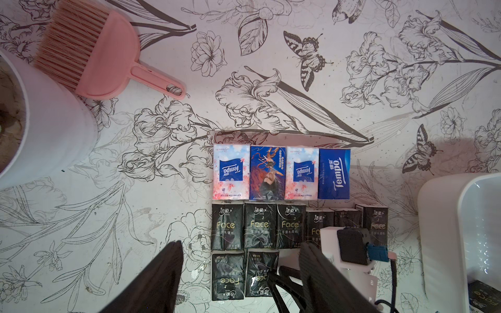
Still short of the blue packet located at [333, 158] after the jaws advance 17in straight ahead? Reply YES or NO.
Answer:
NO
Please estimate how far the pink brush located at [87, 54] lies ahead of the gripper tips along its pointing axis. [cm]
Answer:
About 21.5cm along the axis.
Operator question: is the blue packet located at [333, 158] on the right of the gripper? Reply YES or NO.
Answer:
YES
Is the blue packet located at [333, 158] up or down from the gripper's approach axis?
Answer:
It's down.
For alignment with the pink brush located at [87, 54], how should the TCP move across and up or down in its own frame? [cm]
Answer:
Move 21.6cm left and 9.2cm up.
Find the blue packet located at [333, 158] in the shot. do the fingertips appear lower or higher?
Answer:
In the shot, the fingertips appear lower than the blue packet located at [333, 158].
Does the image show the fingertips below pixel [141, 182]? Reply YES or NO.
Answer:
YES.
